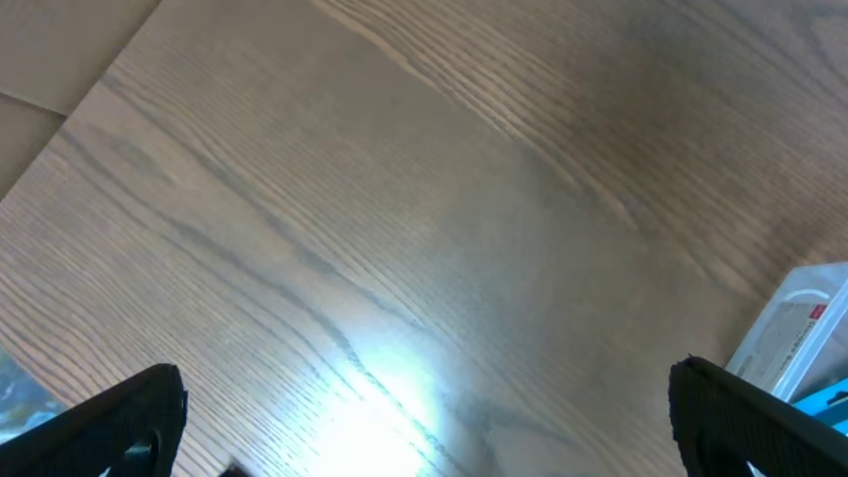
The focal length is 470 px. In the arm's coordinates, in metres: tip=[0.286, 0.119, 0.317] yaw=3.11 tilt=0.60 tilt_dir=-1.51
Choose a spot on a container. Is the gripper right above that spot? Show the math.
Container: pixel (826, 330)
Spot straight below the gripper: (462, 305)
Offset right in the picture ~ 0.240 m
Offset up in the picture ~ -0.008 m
Picture right, in the arm's axes = (cos(yaw), sin(yaw)) = (cos(3.11), sin(3.11)) = (-1.000, 0.032)
Picture up, in the arm's axes = (-sin(yaw), cos(yaw)) = (-0.032, -1.000)
Move = offset right * picture right + offset up * picture up = 0.240 * (-1.000, 0.032) + (-0.008) * (-0.032, -1.000) = (-0.240, 0.016) m
New position = tip + move = (0.286, 0.119) + (-0.240, 0.016) = (0.046, 0.135) m
Length of the move = sqrt((-0.240)**2 + 0.016**2) = 0.241 m
Lined up (within 0.02 m)? 0.241 >= 0.02, so no
